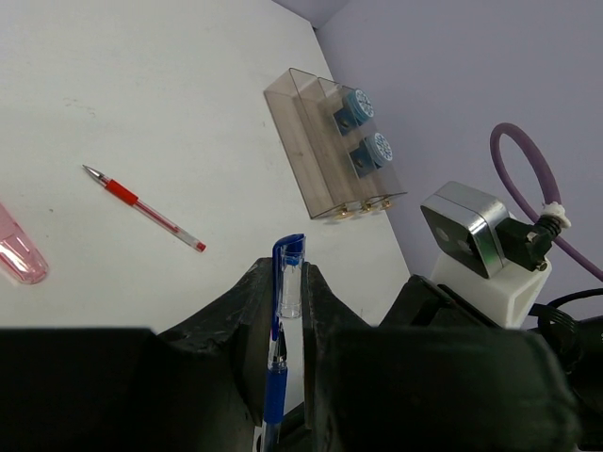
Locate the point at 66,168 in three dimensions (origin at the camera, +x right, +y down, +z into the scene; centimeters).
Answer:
(-20.4, -5.3, 31.8)

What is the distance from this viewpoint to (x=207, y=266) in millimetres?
391

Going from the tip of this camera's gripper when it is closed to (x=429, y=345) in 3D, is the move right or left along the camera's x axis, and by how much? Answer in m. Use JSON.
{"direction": "right", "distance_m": 0.018}

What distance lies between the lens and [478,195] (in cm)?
18.6

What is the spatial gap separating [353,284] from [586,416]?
0.395 m

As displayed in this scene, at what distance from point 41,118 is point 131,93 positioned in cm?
10.2

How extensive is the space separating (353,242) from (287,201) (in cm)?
15.6

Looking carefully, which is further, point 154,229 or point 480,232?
point 154,229

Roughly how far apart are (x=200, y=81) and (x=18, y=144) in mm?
246

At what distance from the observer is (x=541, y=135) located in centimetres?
62.7

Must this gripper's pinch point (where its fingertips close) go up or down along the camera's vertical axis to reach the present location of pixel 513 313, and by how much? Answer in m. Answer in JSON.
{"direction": "down", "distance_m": 0.025}

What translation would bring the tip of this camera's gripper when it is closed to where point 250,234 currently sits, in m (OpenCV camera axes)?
(-0.057, -0.010, 0.304)

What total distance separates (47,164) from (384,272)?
1.743ft

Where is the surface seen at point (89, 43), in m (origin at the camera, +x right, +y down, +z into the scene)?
(-0.220, -0.192, 0.378)

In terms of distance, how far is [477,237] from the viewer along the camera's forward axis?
17.5cm

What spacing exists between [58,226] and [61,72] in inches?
6.16

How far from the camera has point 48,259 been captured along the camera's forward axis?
284mm

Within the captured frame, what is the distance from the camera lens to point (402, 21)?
2.434 feet

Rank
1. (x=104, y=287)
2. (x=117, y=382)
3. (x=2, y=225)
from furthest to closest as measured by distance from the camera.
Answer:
(x=104, y=287), (x=2, y=225), (x=117, y=382)

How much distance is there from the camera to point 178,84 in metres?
0.454

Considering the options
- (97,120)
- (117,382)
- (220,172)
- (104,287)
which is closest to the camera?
(117,382)

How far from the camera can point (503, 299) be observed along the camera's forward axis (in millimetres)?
181

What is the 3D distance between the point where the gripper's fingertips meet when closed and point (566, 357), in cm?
16.8

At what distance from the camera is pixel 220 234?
419 millimetres

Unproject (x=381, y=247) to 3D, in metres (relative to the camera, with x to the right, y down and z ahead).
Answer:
(0.149, 0.033, 0.695)

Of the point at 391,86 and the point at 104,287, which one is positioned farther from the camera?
the point at 391,86

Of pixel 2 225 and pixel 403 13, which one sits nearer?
pixel 2 225
